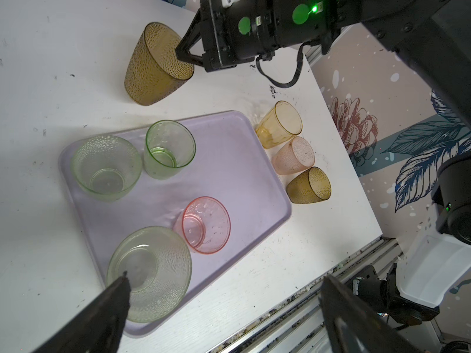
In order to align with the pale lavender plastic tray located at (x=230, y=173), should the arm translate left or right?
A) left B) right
B
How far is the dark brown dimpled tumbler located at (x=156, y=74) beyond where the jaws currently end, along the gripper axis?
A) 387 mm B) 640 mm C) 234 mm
C
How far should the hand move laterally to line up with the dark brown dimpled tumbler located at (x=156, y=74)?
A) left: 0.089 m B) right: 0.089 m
A
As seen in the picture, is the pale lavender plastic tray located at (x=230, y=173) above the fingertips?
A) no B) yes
B
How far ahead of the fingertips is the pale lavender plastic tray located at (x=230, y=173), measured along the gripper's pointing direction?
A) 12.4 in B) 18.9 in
A
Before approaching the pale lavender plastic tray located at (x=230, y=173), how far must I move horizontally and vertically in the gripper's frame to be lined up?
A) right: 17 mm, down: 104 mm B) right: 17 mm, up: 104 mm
A
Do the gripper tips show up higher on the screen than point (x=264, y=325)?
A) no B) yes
B
